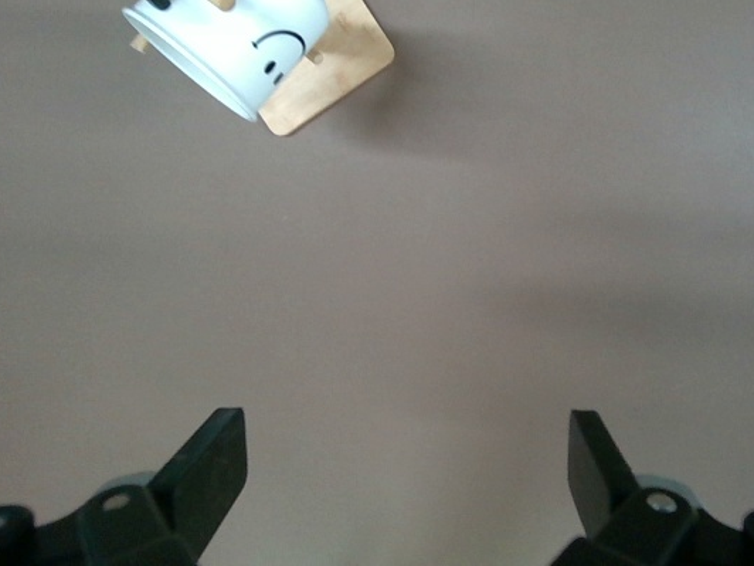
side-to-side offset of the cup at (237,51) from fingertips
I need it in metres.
Left 0.11 metres.
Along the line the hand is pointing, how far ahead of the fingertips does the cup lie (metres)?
0.16 metres.
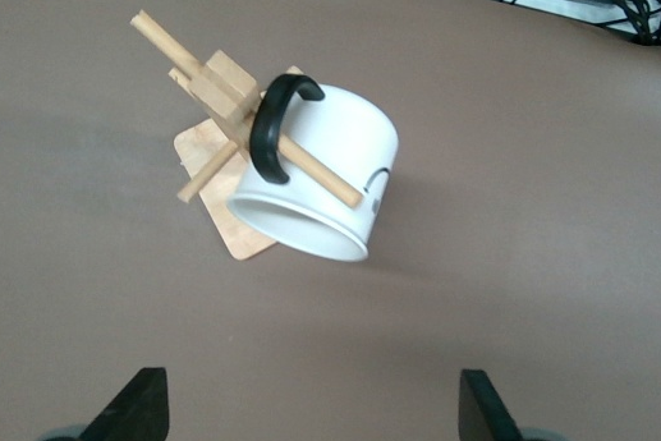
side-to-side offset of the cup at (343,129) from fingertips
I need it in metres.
Right 0.01 metres.
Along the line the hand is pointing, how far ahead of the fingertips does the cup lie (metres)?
0.13 metres.
